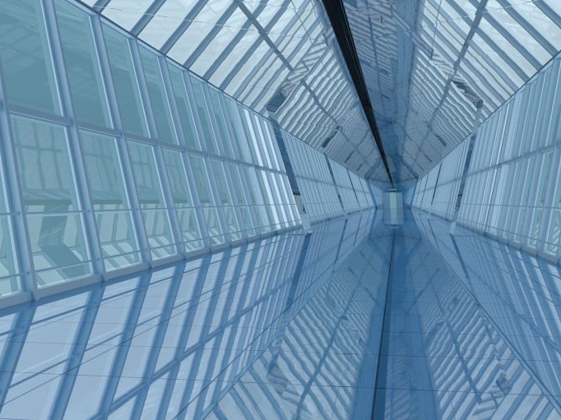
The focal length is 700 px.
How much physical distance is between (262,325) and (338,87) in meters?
10.5

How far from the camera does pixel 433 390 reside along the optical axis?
4.74 meters

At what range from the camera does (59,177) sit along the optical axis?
33.4 m

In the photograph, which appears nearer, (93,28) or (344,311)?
(344,311)

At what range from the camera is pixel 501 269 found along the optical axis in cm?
1245

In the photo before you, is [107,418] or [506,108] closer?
[107,418]

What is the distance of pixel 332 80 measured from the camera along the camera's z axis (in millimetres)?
15566

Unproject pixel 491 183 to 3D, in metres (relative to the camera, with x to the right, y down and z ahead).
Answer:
(6.87, -0.88, 23.76)

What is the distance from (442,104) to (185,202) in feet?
41.3

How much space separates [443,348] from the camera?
5952 millimetres

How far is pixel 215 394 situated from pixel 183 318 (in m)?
2.79

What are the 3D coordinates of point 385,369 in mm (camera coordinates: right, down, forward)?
(698, 1001, 5267)

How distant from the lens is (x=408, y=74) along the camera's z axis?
15426 millimetres

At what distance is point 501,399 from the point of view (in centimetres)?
453

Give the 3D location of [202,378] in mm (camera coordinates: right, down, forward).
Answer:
(-497, 1009, 5000)

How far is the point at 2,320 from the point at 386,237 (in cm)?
1685

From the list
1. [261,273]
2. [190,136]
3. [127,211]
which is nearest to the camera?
[261,273]

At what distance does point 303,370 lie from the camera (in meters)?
5.23

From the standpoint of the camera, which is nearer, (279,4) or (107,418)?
(107,418)

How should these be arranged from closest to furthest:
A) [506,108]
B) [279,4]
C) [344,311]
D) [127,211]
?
[344,311] < [279,4] < [506,108] < [127,211]

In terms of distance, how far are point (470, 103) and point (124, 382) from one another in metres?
20.5

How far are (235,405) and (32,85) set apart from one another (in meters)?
35.2

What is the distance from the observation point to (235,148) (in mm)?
22534
